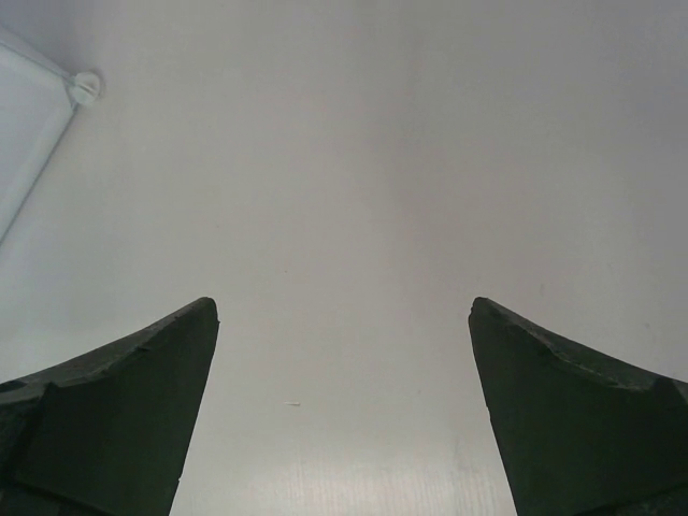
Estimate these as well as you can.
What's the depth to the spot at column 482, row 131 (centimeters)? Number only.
33.4

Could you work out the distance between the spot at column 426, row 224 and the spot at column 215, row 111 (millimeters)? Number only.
235

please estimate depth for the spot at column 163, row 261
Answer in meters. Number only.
0.409

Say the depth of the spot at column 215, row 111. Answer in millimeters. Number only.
408

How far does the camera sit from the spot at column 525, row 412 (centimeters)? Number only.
10.2

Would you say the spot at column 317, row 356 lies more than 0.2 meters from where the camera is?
Yes.

